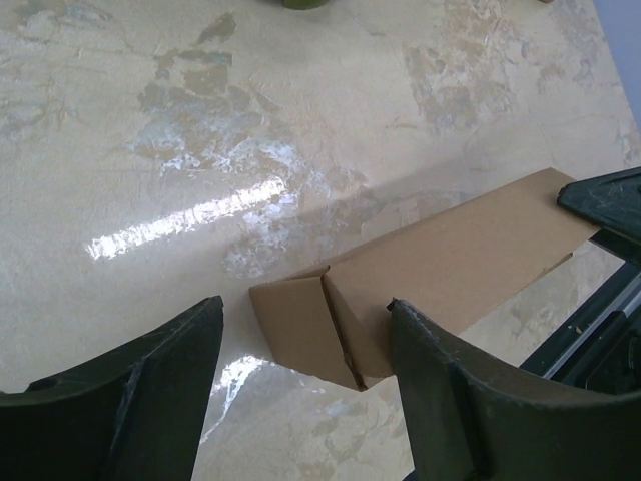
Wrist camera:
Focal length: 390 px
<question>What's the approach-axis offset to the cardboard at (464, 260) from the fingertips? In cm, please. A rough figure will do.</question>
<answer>3 centimeters from the fingertips.</answer>
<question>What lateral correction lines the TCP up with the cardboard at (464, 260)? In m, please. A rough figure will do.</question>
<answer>0.07 meters right, approximately.</answer>
